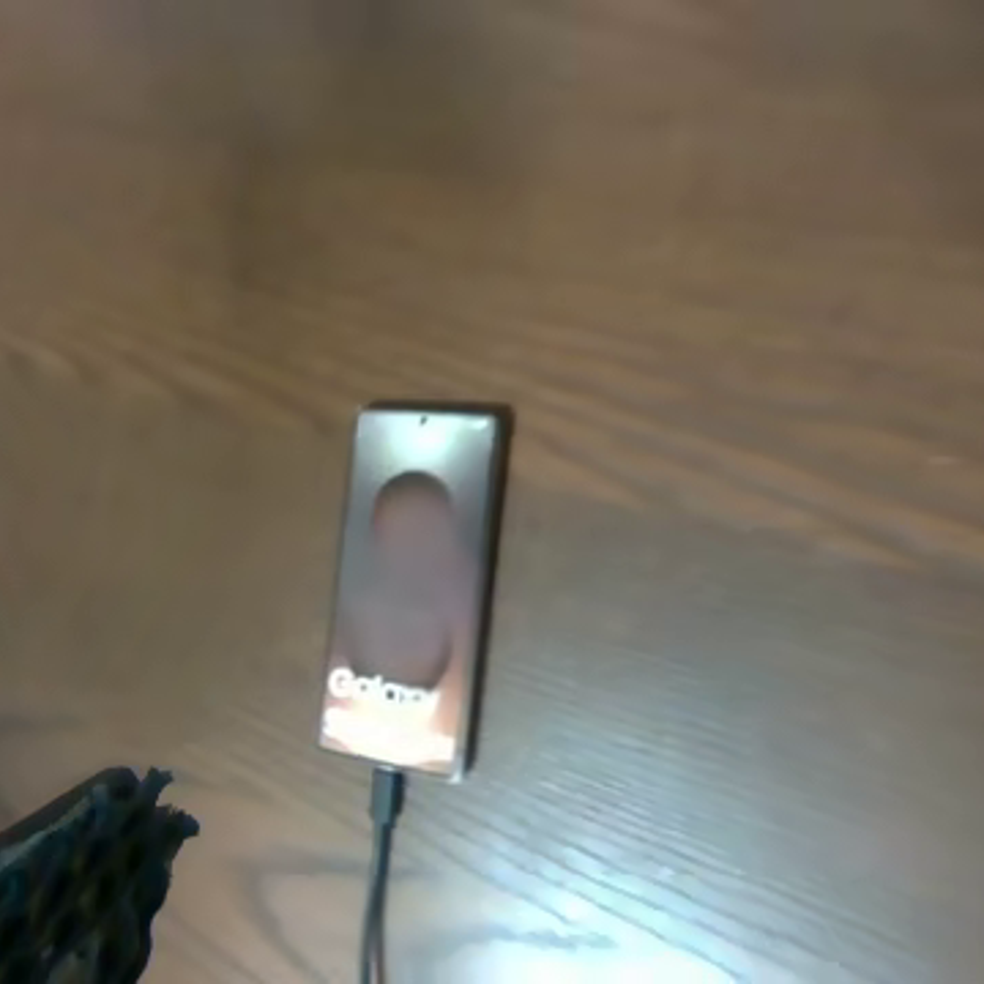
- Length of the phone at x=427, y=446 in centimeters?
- Roughly 16.4 centimeters.
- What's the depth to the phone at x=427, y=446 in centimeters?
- Approximately 40.8 centimeters.
